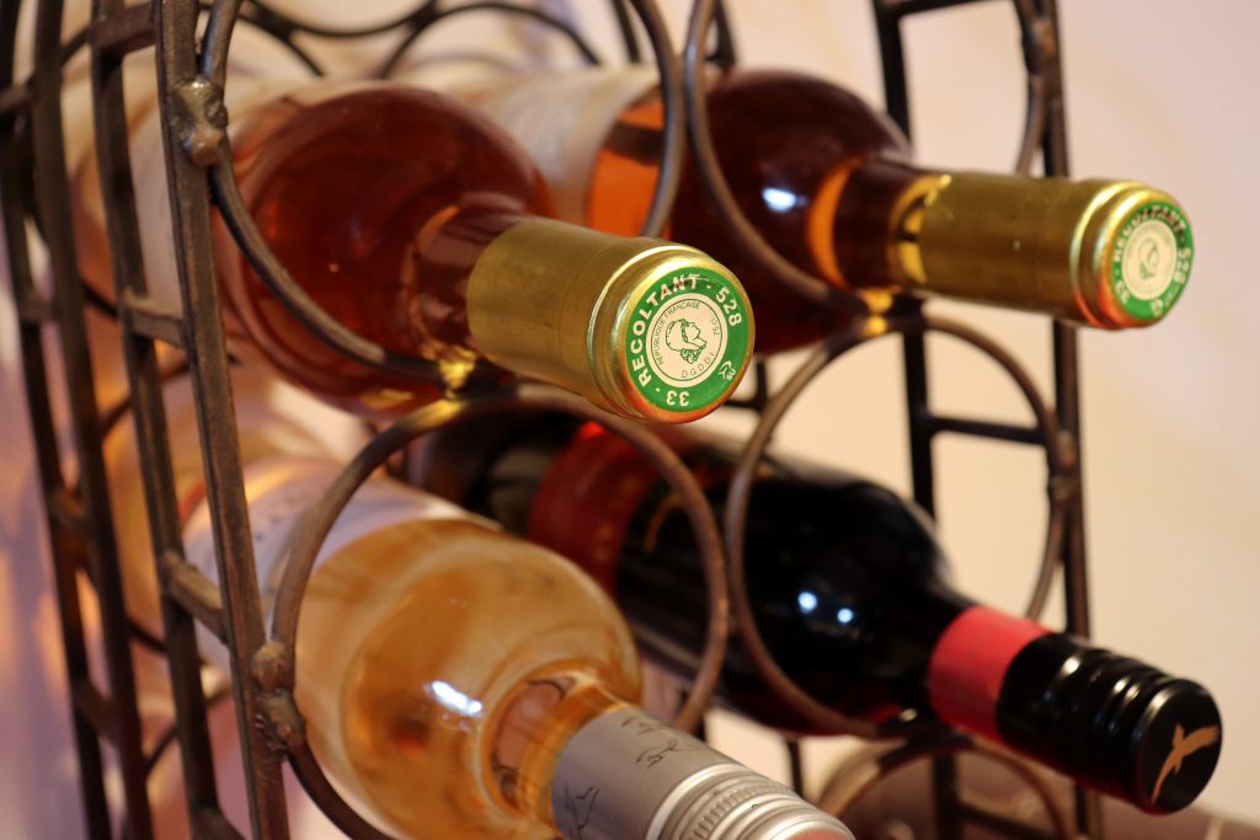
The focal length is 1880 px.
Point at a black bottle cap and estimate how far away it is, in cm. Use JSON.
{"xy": [1110, 722], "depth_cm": 39.2}
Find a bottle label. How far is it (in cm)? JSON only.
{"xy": [287, 509], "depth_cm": 43.4}
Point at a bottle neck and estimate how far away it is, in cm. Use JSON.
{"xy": [1007, 241], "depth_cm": 41.0}
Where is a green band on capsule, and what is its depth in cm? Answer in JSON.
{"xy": [688, 338], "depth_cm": 33.7}
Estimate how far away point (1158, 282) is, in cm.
39.4
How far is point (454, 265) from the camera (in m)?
0.396
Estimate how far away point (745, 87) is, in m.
0.469
